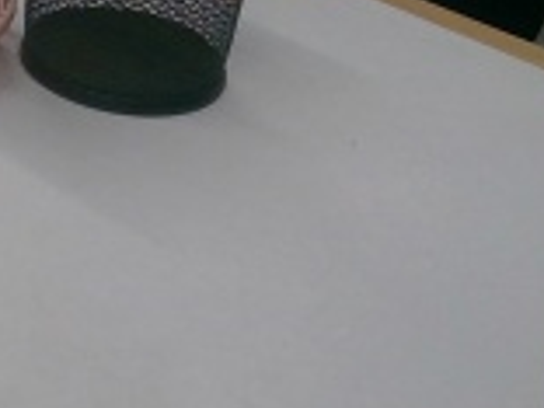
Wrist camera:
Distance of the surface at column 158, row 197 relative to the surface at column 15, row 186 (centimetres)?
about 4.5 cm

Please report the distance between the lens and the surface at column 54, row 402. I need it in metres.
about 0.165 m

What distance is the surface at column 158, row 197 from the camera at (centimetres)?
about 24.1 cm

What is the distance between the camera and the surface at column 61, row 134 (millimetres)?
about 257 mm

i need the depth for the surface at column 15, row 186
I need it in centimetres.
about 22.6 cm

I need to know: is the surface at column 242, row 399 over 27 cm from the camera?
nope

